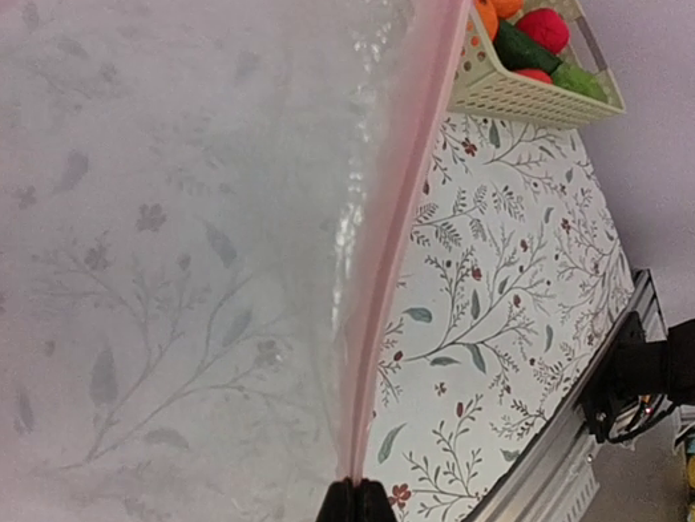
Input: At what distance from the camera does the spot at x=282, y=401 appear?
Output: 241 mm
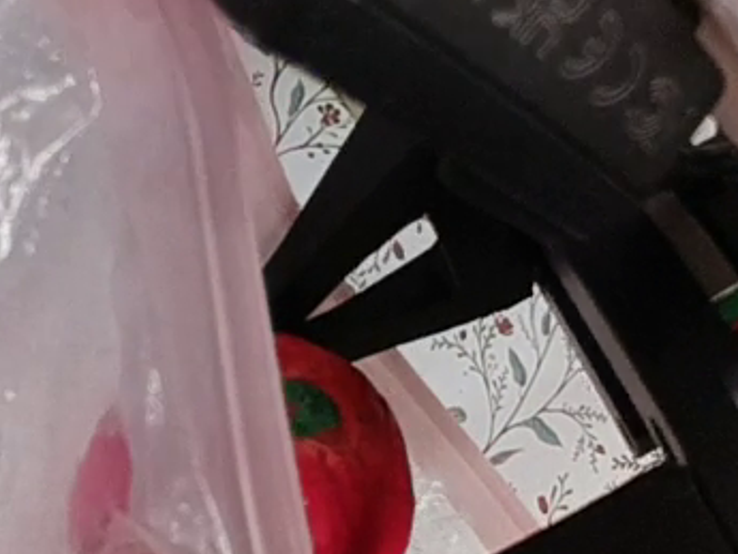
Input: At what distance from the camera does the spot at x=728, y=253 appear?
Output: 97 mm
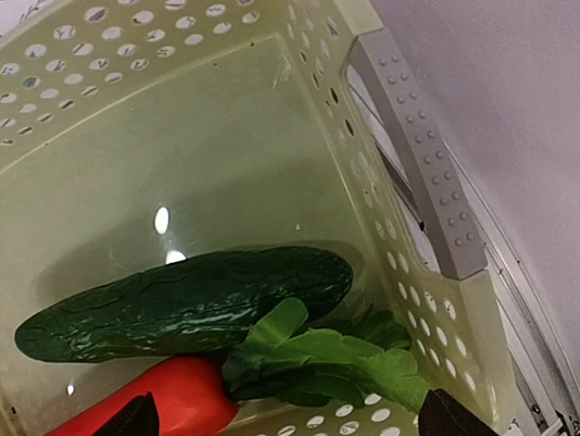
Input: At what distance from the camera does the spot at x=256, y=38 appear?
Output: 181 mm
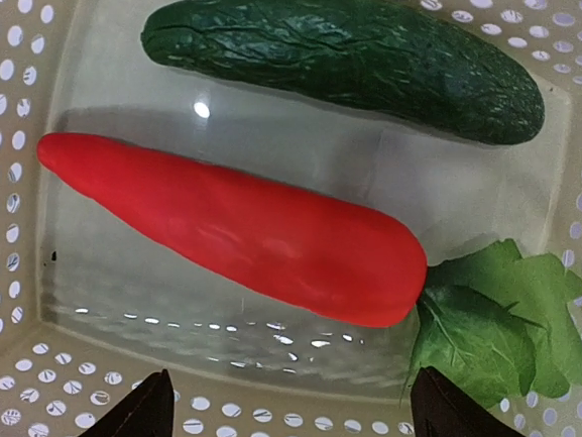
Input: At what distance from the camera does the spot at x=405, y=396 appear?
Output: 167 mm
